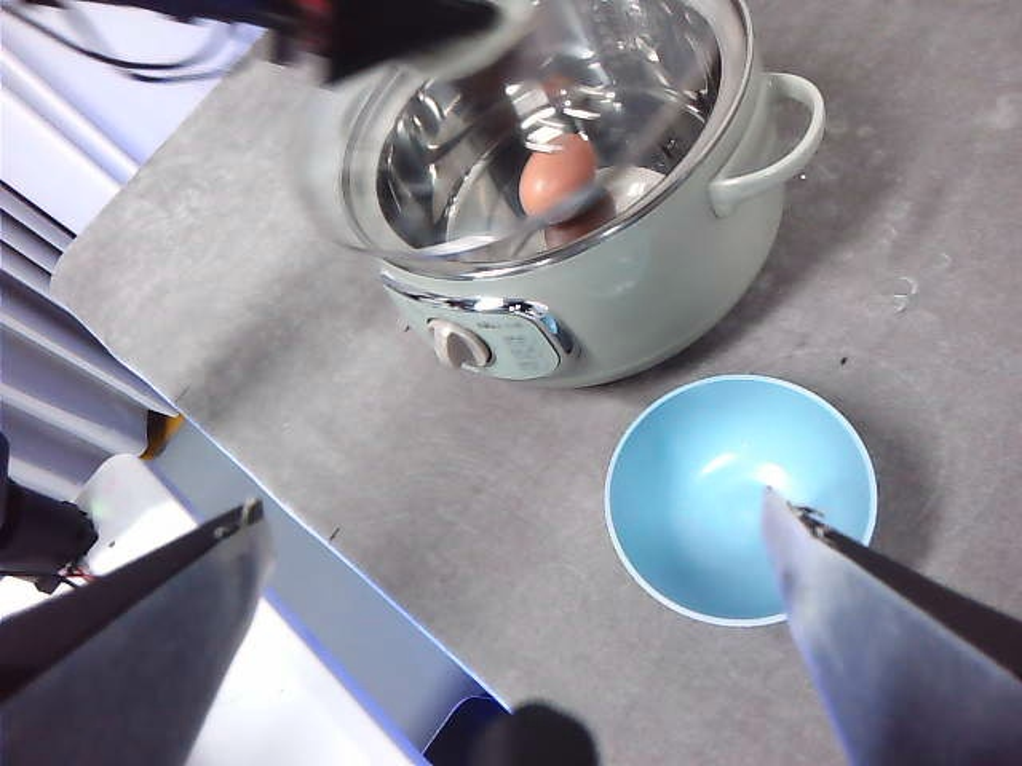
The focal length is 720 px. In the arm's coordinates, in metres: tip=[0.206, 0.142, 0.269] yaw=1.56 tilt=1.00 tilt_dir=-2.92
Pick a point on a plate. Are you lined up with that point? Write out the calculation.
Plate: pixel (741, 495)
Going straight down, the gripper lands at: (706, 730)
Error right in the image ≈ 0.035 m
Error up in the image ≈ 0.107 m
Image right, in the arm's axes = (cos(yaw), sin(yaw)) = (cos(1.56), sin(1.56)) = (0.011, 1.000)
Image up, in the arm's axes = (-sin(yaw), cos(yaw)) = (-1.000, 0.011)
Move = error right × image right + error up × image up = 0.035 × (0.011, 1.000) + 0.107 × (-1.000, 0.011) = (-0.107, 0.036) m
Goal = tip + move = (0.206, 0.142) + (-0.107, 0.036) = (0.099, 0.178) m
Length of the move = √((-0.107)² + 0.036²) = 0.113 m
Lined up (within 0.02 m)? 0.113 ≥ 0.02, so no
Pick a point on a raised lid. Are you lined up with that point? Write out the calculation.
Raised lid: pixel (431, 192)
Going straight down, the gripper lands at: (706, 730)
Error right in the image ≈ -0.125 m
Error up in the image ≈ 0.319 m
Image right, in the arm's axes = (cos(yaw), sin(yaw)) = (cos(1.56), sin(1.56)) = (0.011, 1.000)
Image up, in the arm's axes = (-sin(yaw), cos(yaw)) = (-1.000, 0.011)
Move = error right × image right + error up × image up = -0.125 × (0.011, 1.000) + 0.319 × (-1.000, 0.011) = (-0.320, -0.121) m
Goal = tip + move = (0.206, 0.142) + (-0.320, -0.121) = (-0.114, 0.021) m
Length of the move = √((-0.320)² + (-0.121)²) = 0.342 m
Lined up (within 0.02 m)? 0.342 ≥ 0.02, so no
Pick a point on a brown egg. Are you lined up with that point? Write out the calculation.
Brown egg: pixel (556, 176)
Going straight down, the gripper lands at: (706, 730)
Error right in the image ≈ -0.037 m
Error up in the image ≈ 0.292 m
Image right, in the arm's axes = (cos(yaw), sin(yaw)) = (cos(1.56), sin(1.56)) = (0.011, 1.000)
Image up, in the arm's axes = (-sin(yaw), cos(yaw)) = (-1.000, 0.011)
Move = error right × image right + error up × image up = -0.037 × (0.011, 1.000) + 0.292 × (-1.000, 0.011) = (-0.292, -0.034) m
Goal = tip + move = (0.206, 0.142) + (-0.292, -0.034) = (-0.086, 0.108) m
Length of the move = √((-0.292)² + (-0.034)²) = 0.294 m
Lined up (within 0.02 m)? 0.294 ≥ 0.02, so no
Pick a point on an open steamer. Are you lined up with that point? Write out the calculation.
Open steamer: pixel (639, 304)
Going straight down, the gripper lands at: (706, 730)
Error right in the image ≈ 0.004 m
Error up in the image ≈ 0.184 m
Image right, in the arm's axes = (cos(yaw), sin(yaw)) = (cos(1.56), sin(1.56)) = (0.011, 1.000)
Image up, in the arm's axes = (-sin(yaw), cos(yaw)) = (-1.000, 0.011)
Move = error right × image right + error up × image up = 0.004 × (0.011, 1.000) + 0.184 × (-1.000, 0.011) = (-0.184, 0.006) m
Goal = tip + move = (0.206, 0.142) + (-0.184, 0.006) = (0.022, 0.148) m
Length of the move = √((-0.184)² + 0.006²) = 0.184 m
Lined up (within 0.02 m)? 0.184 ≥ 0.02, so no
